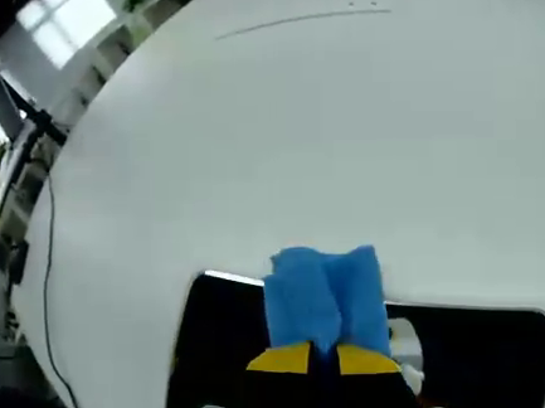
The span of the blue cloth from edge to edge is 0.055m.
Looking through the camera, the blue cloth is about 0.112m away.
